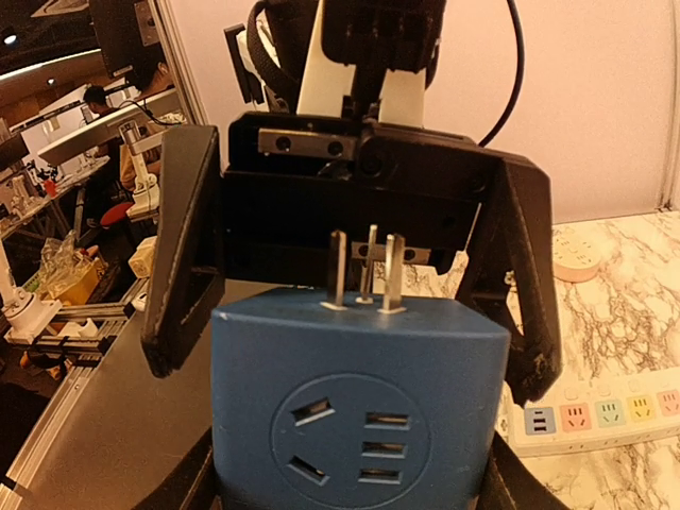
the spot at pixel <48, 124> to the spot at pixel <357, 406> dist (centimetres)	400.7
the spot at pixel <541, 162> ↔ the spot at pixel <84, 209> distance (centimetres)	369.3
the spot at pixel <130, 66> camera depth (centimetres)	70.7
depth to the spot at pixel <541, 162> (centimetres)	65.0
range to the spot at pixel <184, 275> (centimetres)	8.8
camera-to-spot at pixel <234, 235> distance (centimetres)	14.9
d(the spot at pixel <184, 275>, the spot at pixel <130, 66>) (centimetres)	88.3
